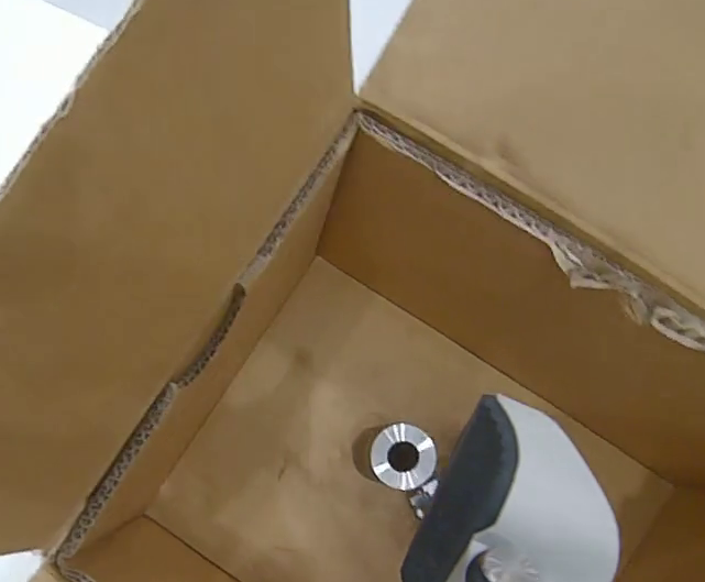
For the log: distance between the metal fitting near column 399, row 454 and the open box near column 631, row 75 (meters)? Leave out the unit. 0.216
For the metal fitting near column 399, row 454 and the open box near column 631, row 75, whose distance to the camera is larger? metal fitting
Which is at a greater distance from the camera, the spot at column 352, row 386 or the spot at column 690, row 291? spot at column 352, row 386
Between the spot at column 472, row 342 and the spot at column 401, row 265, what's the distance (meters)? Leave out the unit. 0.083
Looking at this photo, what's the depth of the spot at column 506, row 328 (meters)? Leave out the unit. 0.323
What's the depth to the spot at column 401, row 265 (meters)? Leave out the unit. 0.325
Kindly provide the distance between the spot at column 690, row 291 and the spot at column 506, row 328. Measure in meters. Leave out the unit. 0.115
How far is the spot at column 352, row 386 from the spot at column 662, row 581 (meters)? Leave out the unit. 0.211
